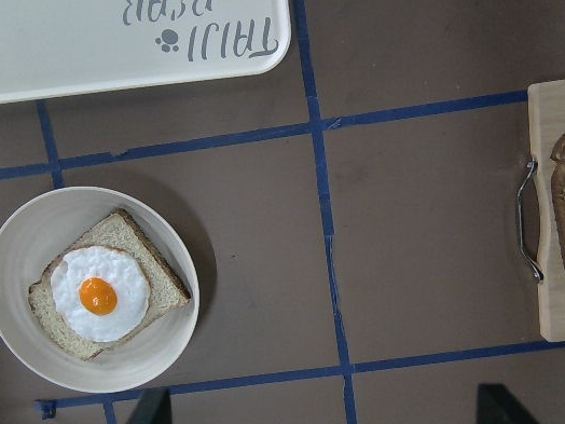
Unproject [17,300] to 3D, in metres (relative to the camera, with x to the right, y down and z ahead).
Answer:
(-0.252, 0.084, 0.477)

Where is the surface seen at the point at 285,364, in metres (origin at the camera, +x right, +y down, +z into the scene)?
(0.003, 0.150, 0.493)

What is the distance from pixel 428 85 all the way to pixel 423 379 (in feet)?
0.920

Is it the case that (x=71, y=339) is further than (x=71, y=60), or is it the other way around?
(x=71, y=339)

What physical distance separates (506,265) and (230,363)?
28.1cm

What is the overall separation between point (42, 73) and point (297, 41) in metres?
0.229

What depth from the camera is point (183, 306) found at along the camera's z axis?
0.475 m

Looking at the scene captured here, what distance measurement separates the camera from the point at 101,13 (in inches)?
17.32

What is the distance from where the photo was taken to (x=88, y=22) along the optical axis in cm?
44.1

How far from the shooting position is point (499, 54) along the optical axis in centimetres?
43.7

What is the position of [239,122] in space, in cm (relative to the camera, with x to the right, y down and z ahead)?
(-3.8, -8.1, 45.4)

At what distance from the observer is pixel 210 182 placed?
464 mm

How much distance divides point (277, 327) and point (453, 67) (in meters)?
0.288

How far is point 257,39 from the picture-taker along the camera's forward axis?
43.9cm

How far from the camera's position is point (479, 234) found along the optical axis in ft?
1.526

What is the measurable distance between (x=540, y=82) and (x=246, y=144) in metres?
0.265

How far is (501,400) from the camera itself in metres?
0.131

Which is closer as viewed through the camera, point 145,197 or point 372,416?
point 145,197

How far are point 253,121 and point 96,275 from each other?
0.652ft

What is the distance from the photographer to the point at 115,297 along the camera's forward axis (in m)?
0.454

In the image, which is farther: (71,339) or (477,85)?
(71,339)
